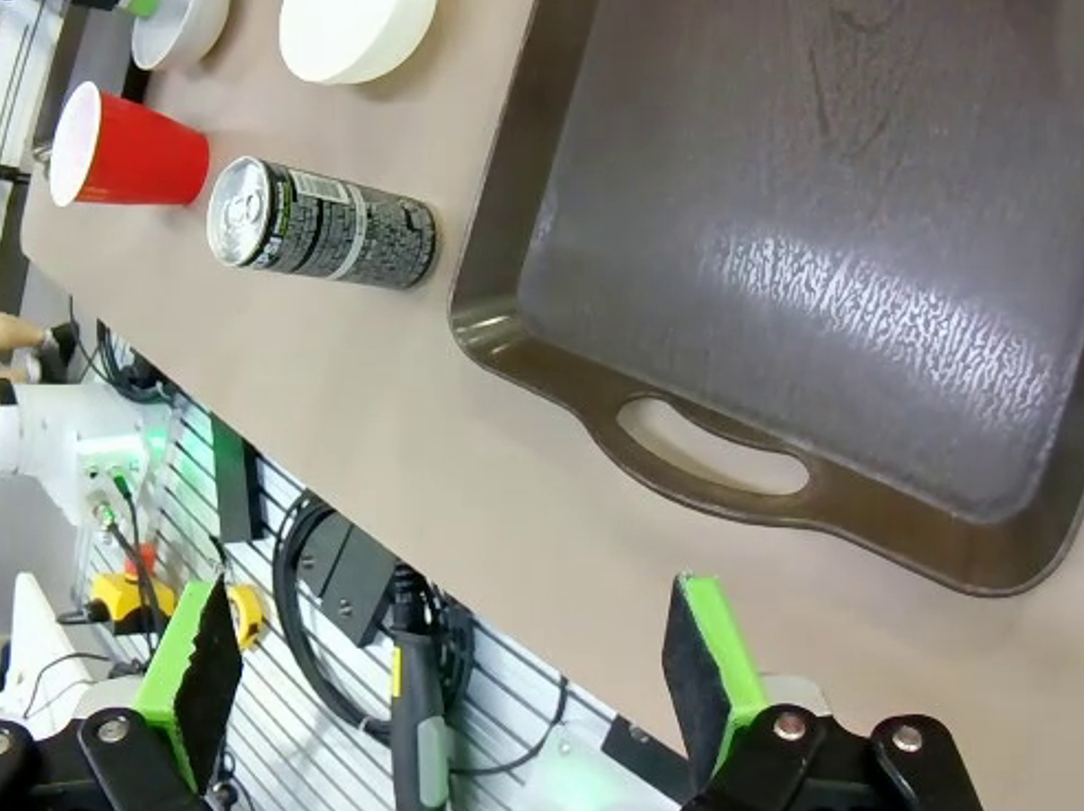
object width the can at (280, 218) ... 1.9in
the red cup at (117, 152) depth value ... 21.4in
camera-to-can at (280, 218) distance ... 13.8in
